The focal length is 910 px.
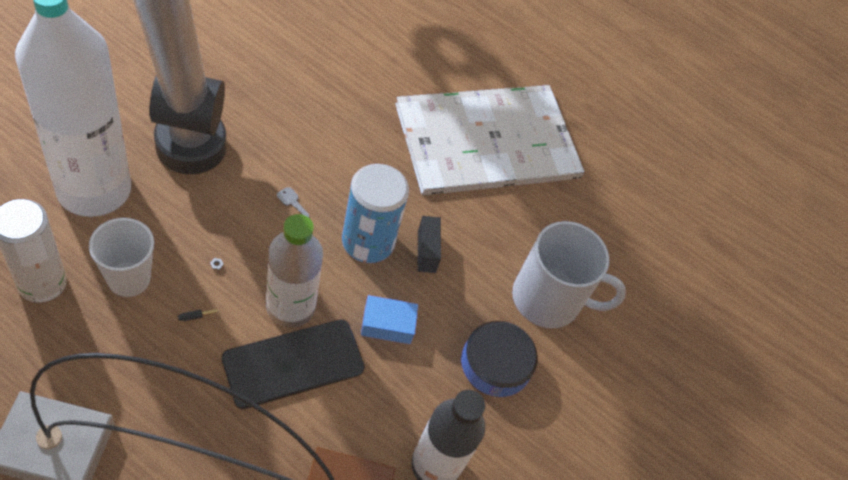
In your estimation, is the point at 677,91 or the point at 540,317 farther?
the point at 677,91

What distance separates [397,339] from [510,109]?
1.301 feet

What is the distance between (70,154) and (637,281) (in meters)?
0.699

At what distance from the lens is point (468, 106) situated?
125.9 cm

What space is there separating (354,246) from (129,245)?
258 millimetres

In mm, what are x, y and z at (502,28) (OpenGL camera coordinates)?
(119, 320, -1372)

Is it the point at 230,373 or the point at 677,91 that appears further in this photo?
the point at 677,91

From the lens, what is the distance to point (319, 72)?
1.264 meters

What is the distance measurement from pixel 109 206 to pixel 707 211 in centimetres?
78.5

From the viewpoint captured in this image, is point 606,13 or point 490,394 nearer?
point 490,394

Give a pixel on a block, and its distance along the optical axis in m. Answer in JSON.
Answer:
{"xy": [429, 244], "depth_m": 1.100}

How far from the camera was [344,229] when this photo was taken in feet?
3.589

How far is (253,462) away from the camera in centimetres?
95.9

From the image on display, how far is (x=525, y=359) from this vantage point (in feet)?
3.412

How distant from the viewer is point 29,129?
1132mm

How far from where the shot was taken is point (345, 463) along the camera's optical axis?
91.4 centimetres

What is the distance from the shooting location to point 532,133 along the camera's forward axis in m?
1.253

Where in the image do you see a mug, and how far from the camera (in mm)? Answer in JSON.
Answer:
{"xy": [569, 264], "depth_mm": 1130}

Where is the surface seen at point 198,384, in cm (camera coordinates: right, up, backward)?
(-24.8, -15.9, -99.4)
